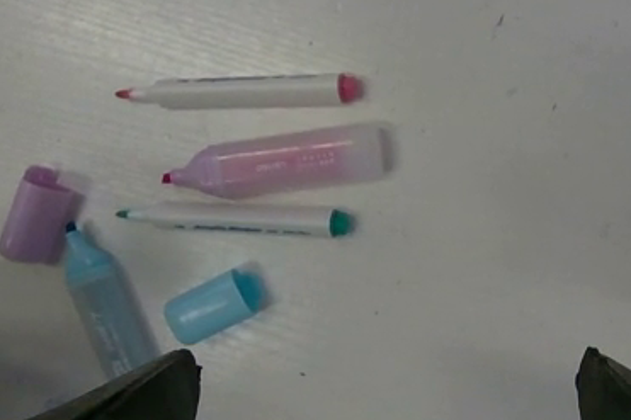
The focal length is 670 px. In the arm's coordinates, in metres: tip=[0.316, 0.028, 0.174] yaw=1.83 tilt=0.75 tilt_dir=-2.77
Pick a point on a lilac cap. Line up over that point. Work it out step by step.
Lilac cap: at (45, 204)
Going straight down, the gripper lands at: (437, 278)
Offset right in the picture ≈ -0.183 m
Offset up in the picture ≈ 0.034 m
Picture right, in the arm's axes = (cos(yaw), sin(yaw)) = (cos(1.83), sin(1.83)) = (-0.256, 0.967)
Picture up, in the arm's axes = (-sin(yaw), cos(yaw)) = (-0.967, -0.256)
Move = offset right · picture right + offset up · picture up = -0.183 · (-0.256, 0.967) + 0.034 · (-0.967, -0.256) = (0.014, -0.186) m
Goal = tip + move = (0.316, 0.028) + (0.014, -0.186) = (0.330, -0.158) m
Distance to move = √(0.014² + (-0.186)²) = 0.187 m
Lined up before the move (within 0.02 m)? 0.187 ≥ 0.02, so no
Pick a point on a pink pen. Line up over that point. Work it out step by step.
Pink pen: at (320, 157)
Going straight down, the gripper lands at: (437, 278)
Offset right in the picture ≈ -0.052 m
Offset up in the picture ≈ 0.055 m
Picture right, in the arm's axes = (cos(yaw), sin(yaw)) = (cos(1.83), sin(1.83)) = (-0.256, 0.967)
Picture up, in the arm's axes = (-sin(yaw), cos(yaw)) = (-0.967, -0.256)
Move = offset right · picture right + offset up · picture up = -0.052 · (-0.256, 0.967) + 0.055 · (-0.967, -0.256) = (-0.040, -0.064) m
Goal = tip + move = (0.316, 0.028) + (-0.040, -0.064) = (0.276, -0.036) m
Distance to move = √((-0.040)² + (-0.064)²) = 0.075 m
Lined up before the move (within 0.02 m)? 0.075 ≥ 0.02, so no
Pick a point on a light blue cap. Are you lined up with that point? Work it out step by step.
Light blue cap: at (221, 301)
Going straight down, the gripper lands at: (437, 278)
Offset right in the picture ≈ -0.099 m
Offset up in the picture ≈ -0.010 m
Picture right, in the arm's axes = (cos(yaw), sin(yaw)) = (cos(1.83), sin(1.83)) = (-0.256, 0.967)
Picture up, in the arm's axes = (-sin(yaw), cos(yaw)) = (-0.967, -0.256)
Move = offset right · picture right + offset up · picture up = -0.099 · (-0.256, 0.967) + (-0.010) · (-0.967, -0.256) = (0.035, -0.093) m
Goal = tip + move = (0.316, 0.028) + (0.035, -0.093) = (0.351, -0.065) m
Distance to move = √(0.035² + (-0.093)²) = 0.099 m
Lined up (within 0.02 m)? 0.099 ≥ 0.02, so no
